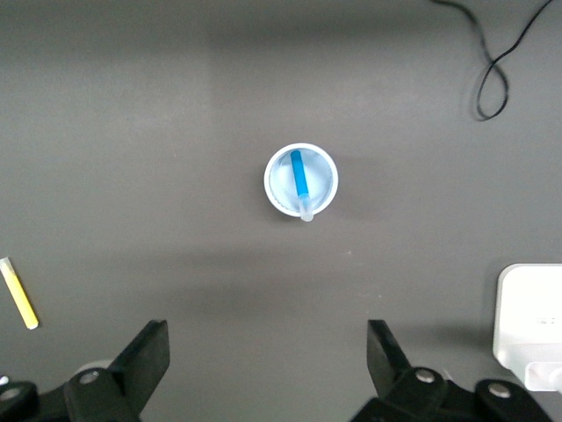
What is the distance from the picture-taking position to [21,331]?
23.89 inches

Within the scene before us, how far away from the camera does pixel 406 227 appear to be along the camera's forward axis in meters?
0.515

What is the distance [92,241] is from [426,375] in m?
0.586

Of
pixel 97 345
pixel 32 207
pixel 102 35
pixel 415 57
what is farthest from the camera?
pixel 97 345

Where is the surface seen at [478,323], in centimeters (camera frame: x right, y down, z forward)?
(30.8, 17.5, 53.2)

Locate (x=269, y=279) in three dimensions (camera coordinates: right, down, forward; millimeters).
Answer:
(-23, 108, 549)

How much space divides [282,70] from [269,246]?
0.264 metres

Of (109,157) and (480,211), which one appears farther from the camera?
(109,157)

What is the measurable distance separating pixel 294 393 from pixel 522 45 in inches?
24.87

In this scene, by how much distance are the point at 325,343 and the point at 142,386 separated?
47.7 cm

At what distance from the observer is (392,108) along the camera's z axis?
1.596ft

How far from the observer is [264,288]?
55.2 centimetres

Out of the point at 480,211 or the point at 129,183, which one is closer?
the point at 480,211

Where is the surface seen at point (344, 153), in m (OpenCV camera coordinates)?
(0.090, -0.087, 0.503)

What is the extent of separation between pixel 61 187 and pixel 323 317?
0.477 meters

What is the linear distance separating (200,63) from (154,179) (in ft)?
0.624

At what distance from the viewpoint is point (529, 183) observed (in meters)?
0.489

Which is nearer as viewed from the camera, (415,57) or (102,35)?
(415,57)

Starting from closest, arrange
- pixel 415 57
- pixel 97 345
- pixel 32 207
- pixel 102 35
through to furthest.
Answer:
pixel 415 57
pixel 102 35
pixel 32 207
pixel 97 345

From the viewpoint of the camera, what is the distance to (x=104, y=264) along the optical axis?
0.569 m

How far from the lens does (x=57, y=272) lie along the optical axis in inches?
22.81

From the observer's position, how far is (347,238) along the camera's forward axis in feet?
1.725

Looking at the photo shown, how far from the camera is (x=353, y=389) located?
57.1cm
